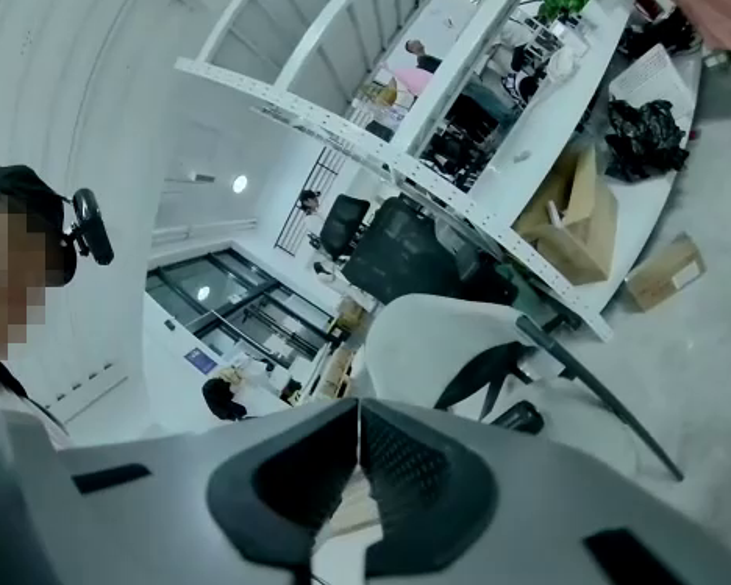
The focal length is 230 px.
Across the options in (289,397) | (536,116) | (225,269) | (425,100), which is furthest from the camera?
(225,269)

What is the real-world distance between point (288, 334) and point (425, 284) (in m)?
4.44

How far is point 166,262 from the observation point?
4219mm

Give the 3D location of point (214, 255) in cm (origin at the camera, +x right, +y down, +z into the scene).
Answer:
(-412.5, -100.0, 570.1)

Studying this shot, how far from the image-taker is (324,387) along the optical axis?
97.16 inches

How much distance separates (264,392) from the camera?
3141 mm

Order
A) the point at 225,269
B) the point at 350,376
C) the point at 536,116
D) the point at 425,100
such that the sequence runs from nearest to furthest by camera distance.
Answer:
the point at 425,100 < the point at 536,116 < the point at 350,376 < the point at 225,269

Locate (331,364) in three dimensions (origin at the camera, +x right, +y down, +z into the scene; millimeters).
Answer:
(-413, 894, 2837)

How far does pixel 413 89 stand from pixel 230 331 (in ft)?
15.46

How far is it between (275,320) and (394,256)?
4.63 m

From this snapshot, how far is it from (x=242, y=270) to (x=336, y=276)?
3.12 metres

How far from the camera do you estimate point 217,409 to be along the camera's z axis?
237.8 centimetres

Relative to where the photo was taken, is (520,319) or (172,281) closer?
(520,319)

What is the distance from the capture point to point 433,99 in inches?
19.73

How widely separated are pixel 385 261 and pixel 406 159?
59.4 cm

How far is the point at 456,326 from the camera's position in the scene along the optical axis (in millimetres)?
545

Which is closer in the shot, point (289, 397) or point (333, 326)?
point (289, 397)

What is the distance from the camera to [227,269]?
5.54 meters

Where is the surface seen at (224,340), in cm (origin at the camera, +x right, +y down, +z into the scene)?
(-263.6, 92.9, 396.0)

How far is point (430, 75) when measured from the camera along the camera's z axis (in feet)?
1.75

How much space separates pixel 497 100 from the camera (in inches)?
100.78

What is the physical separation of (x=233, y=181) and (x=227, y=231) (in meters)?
1.45

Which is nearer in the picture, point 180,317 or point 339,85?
point 339,85
